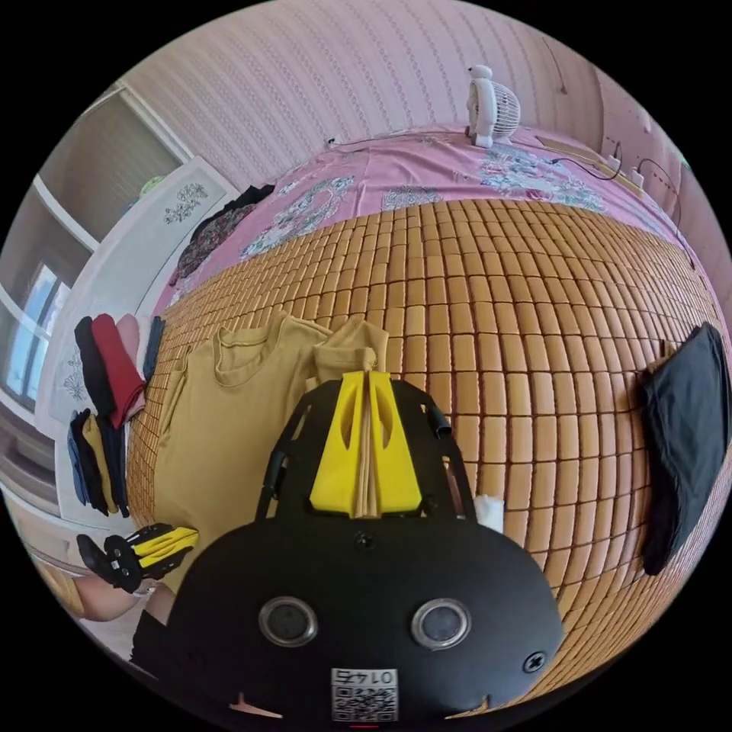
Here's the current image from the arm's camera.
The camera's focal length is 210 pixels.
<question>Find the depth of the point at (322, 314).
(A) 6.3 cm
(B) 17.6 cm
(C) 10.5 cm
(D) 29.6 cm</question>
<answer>(D)</answer>
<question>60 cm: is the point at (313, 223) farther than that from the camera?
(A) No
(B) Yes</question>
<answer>(A)</answer>
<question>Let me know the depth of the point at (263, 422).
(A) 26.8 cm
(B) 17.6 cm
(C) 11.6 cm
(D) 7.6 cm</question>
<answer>(A)</answer>
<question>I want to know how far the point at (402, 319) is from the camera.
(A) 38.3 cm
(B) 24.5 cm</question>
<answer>(B)</answer>
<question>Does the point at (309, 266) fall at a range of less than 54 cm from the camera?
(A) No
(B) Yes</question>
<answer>(B)</answer>
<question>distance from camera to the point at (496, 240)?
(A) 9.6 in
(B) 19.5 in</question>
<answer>(A)</answer>
